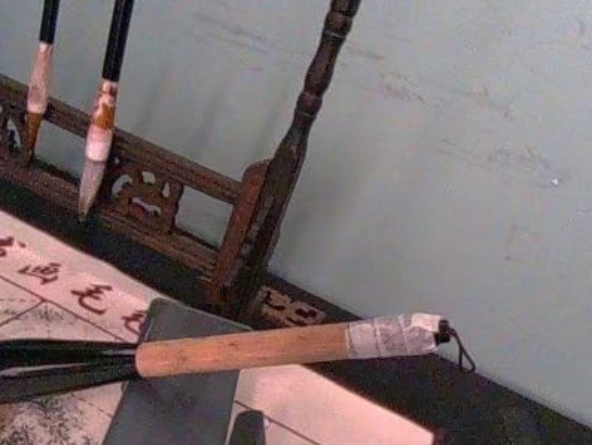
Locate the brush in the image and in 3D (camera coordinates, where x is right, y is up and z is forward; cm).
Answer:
(240, 353), at (-2.0, -4.8, 21.4)

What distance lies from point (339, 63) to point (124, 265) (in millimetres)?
200

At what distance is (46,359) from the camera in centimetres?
24.2

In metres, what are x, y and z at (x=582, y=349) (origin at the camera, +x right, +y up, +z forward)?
(0.205, -0.091, 0.398)

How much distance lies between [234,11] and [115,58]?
13.4 centimetres

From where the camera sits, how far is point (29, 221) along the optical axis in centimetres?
42.1

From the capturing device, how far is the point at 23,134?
35.1cm

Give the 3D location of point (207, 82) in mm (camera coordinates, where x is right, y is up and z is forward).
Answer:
(-64, 102, 442)

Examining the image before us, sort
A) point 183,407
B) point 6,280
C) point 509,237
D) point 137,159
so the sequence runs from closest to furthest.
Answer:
point 183,407, point 137,159, point 6,280, point 509,237

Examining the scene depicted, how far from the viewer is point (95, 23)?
461 mm

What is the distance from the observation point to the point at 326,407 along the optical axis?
1.129ft

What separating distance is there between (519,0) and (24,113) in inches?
11.76

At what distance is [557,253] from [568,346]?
0.235ft

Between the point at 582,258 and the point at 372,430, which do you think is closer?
the point at 372,430

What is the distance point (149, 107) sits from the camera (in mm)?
467

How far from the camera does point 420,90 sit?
0.386 metres

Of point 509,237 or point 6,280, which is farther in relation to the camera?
point 509,237

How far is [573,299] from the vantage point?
391mm
